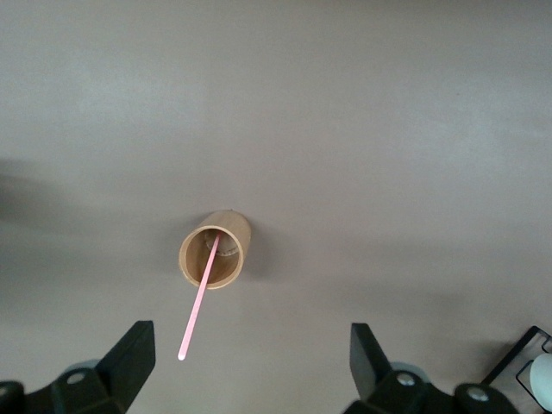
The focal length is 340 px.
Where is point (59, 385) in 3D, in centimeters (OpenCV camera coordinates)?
(-6.7, 5.5, 10.1)

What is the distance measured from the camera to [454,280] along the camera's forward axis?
54.5cm

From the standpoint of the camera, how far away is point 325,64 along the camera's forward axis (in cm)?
49.2

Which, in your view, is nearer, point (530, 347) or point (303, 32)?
point (303, 32)

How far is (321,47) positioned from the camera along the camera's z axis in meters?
0.488

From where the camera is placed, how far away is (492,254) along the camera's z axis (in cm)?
53.8

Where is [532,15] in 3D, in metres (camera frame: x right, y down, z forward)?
(0.369, -0.279, 0.481)

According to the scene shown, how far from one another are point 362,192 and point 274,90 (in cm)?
20.5

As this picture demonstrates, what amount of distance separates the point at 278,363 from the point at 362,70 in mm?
493

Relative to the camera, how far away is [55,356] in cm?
56.7

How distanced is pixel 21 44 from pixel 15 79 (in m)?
0.052

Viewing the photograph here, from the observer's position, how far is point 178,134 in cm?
50.8

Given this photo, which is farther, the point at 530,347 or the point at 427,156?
the point at 530,347

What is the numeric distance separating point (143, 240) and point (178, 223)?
0.064 meters

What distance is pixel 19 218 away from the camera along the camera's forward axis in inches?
20.83

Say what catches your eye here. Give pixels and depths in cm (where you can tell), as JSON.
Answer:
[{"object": "chopstick", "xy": [194, 316], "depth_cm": 37.6}, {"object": "tan cup", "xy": [221, 250]}]

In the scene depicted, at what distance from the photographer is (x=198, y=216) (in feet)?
1.735
